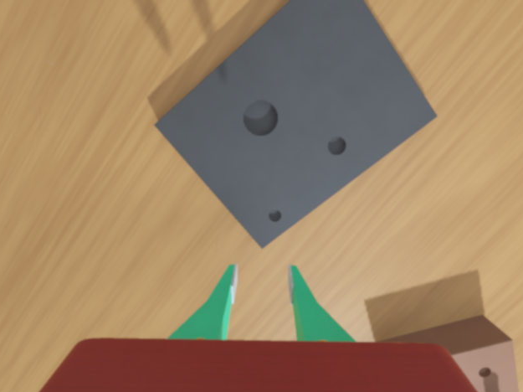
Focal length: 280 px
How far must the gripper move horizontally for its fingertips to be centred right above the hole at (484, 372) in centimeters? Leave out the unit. 21.2
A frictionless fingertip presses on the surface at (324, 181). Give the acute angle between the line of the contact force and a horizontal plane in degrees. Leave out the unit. 90
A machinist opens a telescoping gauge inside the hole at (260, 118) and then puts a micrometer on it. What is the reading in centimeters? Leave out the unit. 2.4
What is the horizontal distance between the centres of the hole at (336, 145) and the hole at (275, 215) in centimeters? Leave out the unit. 6.8
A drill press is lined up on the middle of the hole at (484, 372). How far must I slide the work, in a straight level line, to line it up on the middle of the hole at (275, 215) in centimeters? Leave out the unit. 21.1
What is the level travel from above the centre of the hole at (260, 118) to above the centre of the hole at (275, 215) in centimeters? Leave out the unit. 7.2
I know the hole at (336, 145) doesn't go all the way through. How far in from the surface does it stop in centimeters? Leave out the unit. 0.6
